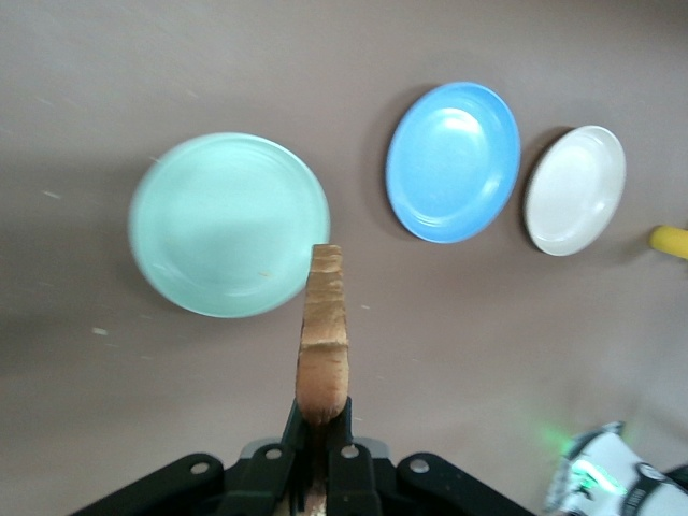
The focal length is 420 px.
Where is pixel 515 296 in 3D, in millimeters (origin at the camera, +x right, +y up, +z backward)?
(278, -56, -689)

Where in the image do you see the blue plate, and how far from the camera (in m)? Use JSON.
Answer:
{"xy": [452, 162], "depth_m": 0.536}

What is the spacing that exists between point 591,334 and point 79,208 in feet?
2.889

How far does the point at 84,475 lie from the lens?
1.598 feet

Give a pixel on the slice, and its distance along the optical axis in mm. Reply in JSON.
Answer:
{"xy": [324, 344], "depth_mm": 128}

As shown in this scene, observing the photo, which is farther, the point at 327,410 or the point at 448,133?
the point at 448,133

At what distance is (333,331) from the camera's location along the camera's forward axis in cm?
13.3

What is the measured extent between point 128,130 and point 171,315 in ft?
0.652

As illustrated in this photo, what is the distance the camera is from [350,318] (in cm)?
56.7

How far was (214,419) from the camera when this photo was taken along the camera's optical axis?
1.752ft

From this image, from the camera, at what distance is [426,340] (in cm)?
64.1

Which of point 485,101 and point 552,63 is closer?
point 485,101

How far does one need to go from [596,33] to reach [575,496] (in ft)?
3.170

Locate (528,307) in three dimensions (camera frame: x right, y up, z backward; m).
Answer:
(0.311, -0.078, -0.715)

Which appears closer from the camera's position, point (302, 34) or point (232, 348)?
point (302, 34)

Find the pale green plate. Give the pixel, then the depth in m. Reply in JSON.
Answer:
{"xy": [216, 231], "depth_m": 0.447}

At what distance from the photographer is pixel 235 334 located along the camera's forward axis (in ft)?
1.658

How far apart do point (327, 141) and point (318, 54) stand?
0.292 ft

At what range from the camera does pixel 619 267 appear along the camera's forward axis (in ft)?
2.571

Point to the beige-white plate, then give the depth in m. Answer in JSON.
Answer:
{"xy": [574, 191], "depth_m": 0.654}

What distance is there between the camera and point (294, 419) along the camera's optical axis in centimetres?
14.0
